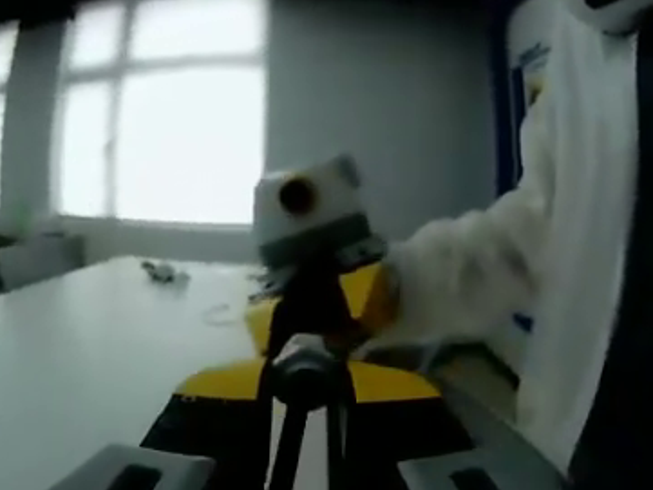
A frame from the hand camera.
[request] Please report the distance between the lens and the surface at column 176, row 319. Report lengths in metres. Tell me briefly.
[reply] About 1.13 m from the camera.
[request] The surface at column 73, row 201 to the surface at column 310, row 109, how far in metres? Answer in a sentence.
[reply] That's roughly 1.91 m.
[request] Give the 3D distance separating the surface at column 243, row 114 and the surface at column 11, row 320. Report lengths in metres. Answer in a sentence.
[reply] That's roughly 1.94 m.
